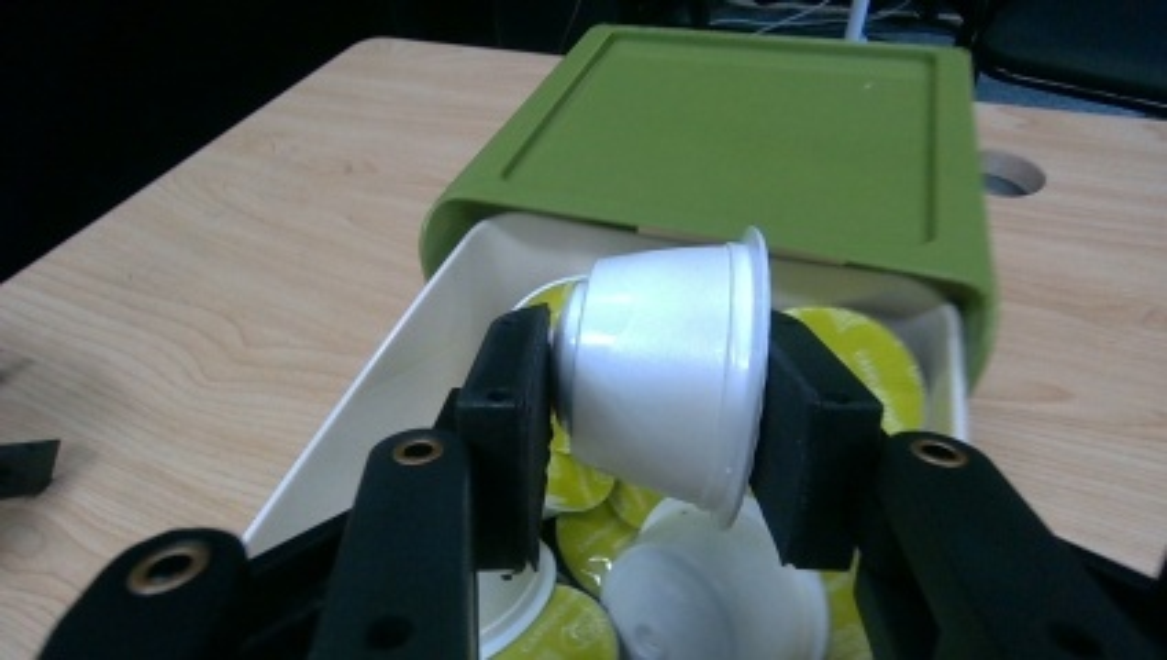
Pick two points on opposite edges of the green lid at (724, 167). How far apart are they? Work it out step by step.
Real span: about 13.5 cm
Opposite edges: (507, 126), (983, 217)
Span in pixels = sqrt((983 - 507)^2 + (217 - 126)^2) = 485 px
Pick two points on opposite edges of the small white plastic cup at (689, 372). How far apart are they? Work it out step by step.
Real span: about 3.1 cm
Opposite edges: (558, 362), (764, 378)
Span in pixels = sqrt((764 - 558)^2 + (378 - 362)^2) = 207 px
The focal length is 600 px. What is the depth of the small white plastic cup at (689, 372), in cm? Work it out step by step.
Depth = focal length * real span / span in pixels = 600 * 3.1 / 207 = 9.0 cm
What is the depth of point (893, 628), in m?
0.06
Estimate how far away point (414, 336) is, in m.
0.16
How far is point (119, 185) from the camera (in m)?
0.88
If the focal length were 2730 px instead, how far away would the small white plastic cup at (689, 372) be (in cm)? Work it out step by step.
Depth = focal length * real span / span in pixels = 2730 * 3.1 / 207 = 40.9 cm
